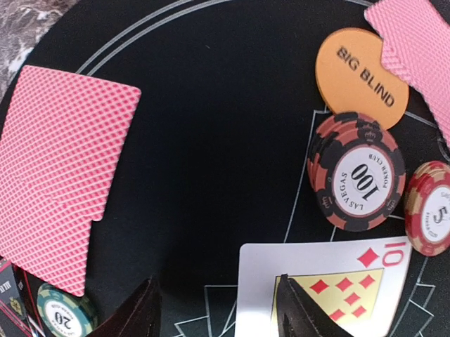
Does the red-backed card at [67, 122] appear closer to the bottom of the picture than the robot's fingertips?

No.

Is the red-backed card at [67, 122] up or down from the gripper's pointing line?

It's up in the gripper's frame.

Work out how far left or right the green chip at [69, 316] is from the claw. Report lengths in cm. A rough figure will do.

Estimate: 8 centimetres left.

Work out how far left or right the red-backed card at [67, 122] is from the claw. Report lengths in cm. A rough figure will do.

Estimate: 7 centimetres left.

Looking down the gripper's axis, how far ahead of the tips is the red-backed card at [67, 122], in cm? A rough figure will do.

4 centimetres along the approach axis.

